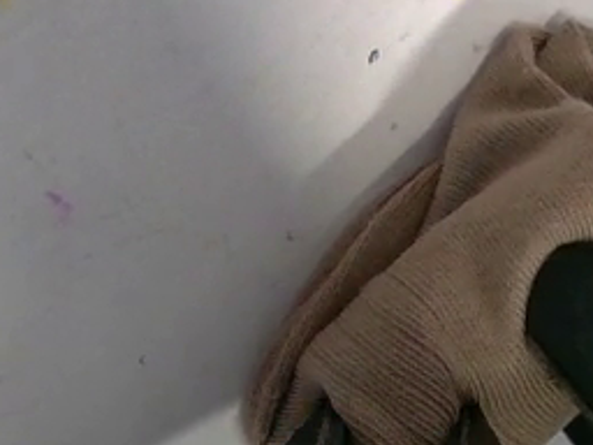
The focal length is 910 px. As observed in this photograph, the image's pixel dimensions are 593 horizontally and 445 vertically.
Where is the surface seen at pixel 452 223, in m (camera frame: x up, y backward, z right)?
(0.000, -0.141, 0.025)

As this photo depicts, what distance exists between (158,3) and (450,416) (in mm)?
69

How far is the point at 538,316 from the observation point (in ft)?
0.430

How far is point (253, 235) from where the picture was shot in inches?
5.63

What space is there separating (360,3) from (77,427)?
75mm

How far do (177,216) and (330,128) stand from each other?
0.090ft

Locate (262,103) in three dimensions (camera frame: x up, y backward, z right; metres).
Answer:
(0.017, -0.134, -0.004)

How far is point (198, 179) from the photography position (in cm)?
13.3

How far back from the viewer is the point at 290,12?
13.0 cm

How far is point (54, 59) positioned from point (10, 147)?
0.012 m

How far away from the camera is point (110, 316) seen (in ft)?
0.440

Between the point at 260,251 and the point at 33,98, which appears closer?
the point at 33,98

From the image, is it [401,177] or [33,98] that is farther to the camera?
[401,177]

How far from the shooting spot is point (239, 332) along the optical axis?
14.9cm

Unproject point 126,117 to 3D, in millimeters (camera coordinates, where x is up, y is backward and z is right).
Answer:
(13, -123, -21)

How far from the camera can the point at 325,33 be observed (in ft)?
0.443

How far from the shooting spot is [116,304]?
0.134 m

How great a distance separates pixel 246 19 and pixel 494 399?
0.212ft

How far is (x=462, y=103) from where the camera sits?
15.7 cm
